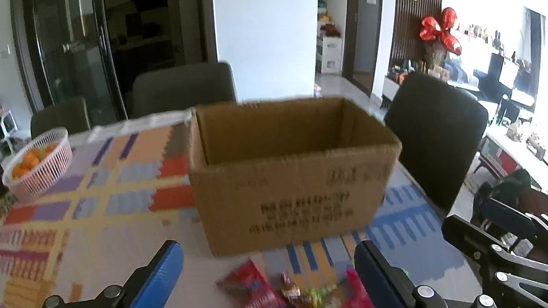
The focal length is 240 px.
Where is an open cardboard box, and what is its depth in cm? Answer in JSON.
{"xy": [295, 181], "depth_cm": 23.6}
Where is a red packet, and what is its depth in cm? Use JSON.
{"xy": [256, 293], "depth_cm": 24.9}
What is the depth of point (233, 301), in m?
0.26
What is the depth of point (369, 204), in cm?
28.9
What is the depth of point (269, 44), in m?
1.24
